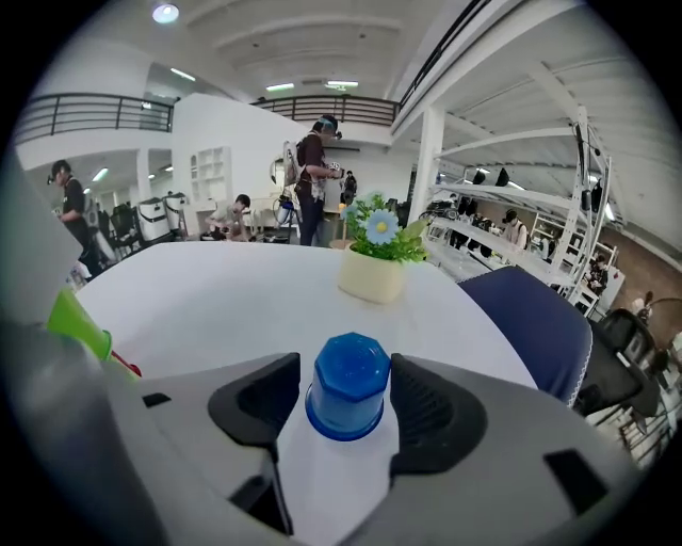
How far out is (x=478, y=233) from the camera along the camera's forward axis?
1454mm

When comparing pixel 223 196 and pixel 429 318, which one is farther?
pixel 223 196

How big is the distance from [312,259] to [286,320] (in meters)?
0.225

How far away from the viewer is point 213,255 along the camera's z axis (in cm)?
41.0

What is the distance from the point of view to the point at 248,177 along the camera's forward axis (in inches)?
115.37

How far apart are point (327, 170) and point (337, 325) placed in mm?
1597

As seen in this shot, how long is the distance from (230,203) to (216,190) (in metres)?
0.491

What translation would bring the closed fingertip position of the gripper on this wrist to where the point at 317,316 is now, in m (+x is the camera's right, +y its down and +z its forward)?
(-0.038, 0.012, 0.138)

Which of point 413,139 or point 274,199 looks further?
point 413,139

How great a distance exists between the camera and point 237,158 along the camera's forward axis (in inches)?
105.91

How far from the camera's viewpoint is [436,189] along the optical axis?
206.4 cm

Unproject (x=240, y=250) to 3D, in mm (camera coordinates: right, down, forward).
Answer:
(-332, -77, 454)

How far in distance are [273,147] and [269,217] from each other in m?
1.529

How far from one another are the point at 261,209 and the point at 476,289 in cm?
359.3

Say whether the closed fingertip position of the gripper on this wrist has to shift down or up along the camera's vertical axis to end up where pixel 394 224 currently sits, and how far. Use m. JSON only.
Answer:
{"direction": "up", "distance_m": 0.103}

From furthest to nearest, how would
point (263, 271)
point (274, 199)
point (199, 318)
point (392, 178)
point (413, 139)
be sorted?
point (392, 178) → point (413, 139) → point (274, 199) → point (263, 271) → point (199, 318)

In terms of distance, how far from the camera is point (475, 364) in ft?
0.568

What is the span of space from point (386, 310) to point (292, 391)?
0.703ft

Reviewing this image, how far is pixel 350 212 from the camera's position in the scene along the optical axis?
289 mm

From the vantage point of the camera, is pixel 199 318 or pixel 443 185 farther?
pixel 443 185

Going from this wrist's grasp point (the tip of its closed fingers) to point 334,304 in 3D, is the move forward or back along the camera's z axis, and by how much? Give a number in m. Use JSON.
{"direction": "forward", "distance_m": 0.167}

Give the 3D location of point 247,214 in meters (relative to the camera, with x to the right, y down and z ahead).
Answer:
(-2.062, -1.254, 2.991)

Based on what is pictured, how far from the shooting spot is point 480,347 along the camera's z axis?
199 millimetres

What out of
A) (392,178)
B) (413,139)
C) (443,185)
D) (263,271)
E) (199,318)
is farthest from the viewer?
(392,178)

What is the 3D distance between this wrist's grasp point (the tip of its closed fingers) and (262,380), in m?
0.052

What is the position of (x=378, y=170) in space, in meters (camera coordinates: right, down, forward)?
(1.199, -3.797, 5.235)

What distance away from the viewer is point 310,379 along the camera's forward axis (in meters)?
0.155
